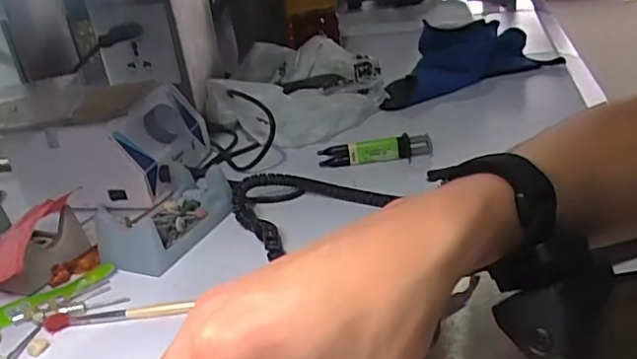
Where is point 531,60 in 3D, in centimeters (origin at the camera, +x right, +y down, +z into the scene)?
(28.0, -15.6, 76.2)

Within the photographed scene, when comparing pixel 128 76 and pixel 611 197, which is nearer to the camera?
pixel 611 197

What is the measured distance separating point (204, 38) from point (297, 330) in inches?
23.11

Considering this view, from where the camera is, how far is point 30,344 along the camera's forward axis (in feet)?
1.175

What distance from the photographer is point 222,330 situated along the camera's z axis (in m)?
0.203

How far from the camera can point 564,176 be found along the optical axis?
1.007ft

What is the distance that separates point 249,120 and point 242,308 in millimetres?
429

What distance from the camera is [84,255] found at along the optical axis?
440 millimetres

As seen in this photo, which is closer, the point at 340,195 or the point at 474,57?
the point at 340,195

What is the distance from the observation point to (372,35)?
105.9cm

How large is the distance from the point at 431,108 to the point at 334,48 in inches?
8.18

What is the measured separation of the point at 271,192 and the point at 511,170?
0.266 m

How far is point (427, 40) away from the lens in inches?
28.76

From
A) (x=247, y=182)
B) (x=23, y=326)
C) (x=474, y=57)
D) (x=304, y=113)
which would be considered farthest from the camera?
(x=474, y=57)

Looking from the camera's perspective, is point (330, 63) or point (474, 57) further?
point (330, 63)

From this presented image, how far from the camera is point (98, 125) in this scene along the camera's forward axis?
493mm

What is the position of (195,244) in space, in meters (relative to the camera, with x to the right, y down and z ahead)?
(-0.093, 0.049, 0.439)

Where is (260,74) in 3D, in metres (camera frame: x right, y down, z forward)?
(-0.079, -0.143, 0.794)

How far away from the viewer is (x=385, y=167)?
1.749ft

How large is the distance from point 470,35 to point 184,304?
516 mm

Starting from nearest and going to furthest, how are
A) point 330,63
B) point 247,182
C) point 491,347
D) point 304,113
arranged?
point 491,347 → point 247,182 → point 304,113 → point 330,63

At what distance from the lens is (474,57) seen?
711 mm

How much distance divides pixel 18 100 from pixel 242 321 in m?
0.423
